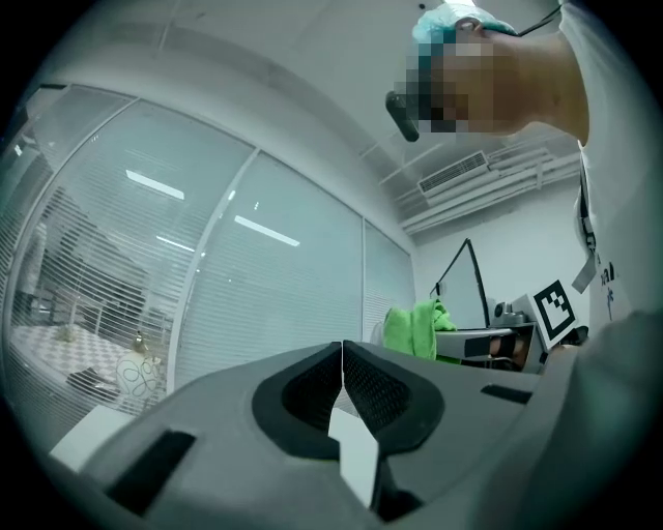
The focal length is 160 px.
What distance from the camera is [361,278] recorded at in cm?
126.3

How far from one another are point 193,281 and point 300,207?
0.78 m

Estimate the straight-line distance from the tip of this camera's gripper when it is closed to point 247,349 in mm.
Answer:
742

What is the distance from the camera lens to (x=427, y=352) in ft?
0.46

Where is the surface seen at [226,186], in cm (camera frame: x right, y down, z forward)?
(-60.2, -43.6, 70.9)

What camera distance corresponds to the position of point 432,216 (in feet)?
5.75

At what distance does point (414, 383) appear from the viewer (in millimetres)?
52

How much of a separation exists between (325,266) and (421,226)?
5.082 ft

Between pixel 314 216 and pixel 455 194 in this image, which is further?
pixel 455 194

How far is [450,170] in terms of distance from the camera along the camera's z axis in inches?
56.02

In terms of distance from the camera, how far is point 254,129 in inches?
34.84

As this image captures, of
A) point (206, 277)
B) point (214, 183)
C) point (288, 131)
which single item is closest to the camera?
point (206, 277)

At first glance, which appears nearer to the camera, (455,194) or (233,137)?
(233,137)

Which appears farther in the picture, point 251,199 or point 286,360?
point 251,199

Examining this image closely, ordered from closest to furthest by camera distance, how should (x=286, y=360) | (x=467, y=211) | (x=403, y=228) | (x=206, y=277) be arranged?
1. (x=286, y=360)
2. (x=206, y=277)
3. (x=467, y=211)
4. (x=403, y=228)

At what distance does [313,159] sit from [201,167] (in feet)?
2.96

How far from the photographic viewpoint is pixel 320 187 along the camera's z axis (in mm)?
1208

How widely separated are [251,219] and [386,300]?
1302 mm

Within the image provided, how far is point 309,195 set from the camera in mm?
1110

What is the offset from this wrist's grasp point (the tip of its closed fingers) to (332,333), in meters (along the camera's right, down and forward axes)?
(-0.029, 0.383, 0.838)

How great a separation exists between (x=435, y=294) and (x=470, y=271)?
2.368 ft

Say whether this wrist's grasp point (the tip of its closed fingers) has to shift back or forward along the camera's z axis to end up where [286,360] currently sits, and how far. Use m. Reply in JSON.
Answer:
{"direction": "back", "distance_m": 0.033}

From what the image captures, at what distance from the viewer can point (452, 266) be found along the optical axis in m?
0.91

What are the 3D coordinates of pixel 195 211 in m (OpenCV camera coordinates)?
(-0.676, -0.260, 0.585)

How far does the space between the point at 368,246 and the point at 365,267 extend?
23.0 cm

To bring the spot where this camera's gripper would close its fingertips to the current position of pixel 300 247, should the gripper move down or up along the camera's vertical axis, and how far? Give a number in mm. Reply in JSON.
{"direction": "up", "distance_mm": 163}

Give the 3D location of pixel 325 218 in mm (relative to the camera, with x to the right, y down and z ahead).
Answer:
(-72, -356, 1163)
